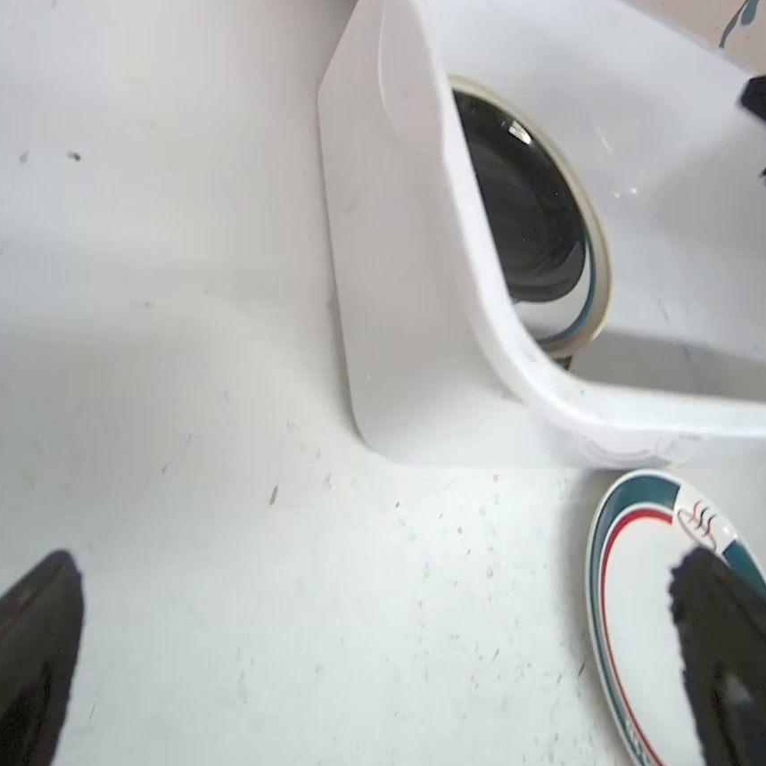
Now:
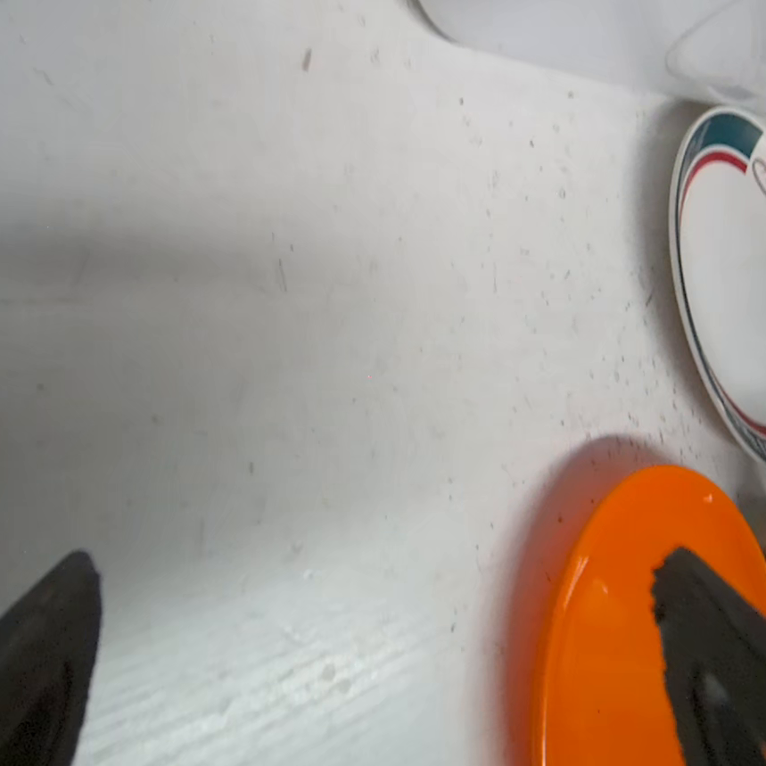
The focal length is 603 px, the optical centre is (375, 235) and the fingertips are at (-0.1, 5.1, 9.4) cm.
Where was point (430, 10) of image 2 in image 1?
[368, 440]
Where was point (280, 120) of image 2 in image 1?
[250, 550]
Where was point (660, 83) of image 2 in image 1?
[578, 463]
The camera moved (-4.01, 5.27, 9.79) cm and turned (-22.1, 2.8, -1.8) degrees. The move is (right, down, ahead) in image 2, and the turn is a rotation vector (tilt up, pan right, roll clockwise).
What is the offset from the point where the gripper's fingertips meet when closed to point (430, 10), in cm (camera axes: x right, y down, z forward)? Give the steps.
Same point in image 1: (368, 440)
Lens distortion: small, but non-square pixels can throw off triangulation
Estimated depth ≈ 22.1 cm
Right of the camera ≈ 2.0 cm
Down from the camera ≈ -7.7 cm
Offset = (right, down, depth) - fingertips = (2.0, -7.7, 22.1) - (-0.1, 5.1, 9.4) = (2.1, -12.8, 12.7) cm
Between the fingers? no
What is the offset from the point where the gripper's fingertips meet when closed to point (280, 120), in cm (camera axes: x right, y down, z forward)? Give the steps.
Same point in image 1: (250, 550)
Lens distortion: small, but non-square pixels can throw off triangulation
Estimated depth ≈ 18.9 cm
Right of the camera ≈ -3.0 cm
Down from the camera ≈ -3.4 cm
Offset = (right, down, depth) - fingertips = (-3.0, -3.4, 18.9) - (-0.1, 5.1, 9.4) = (-2.9, -8.5, 9.5) cm
Between the fingers? no
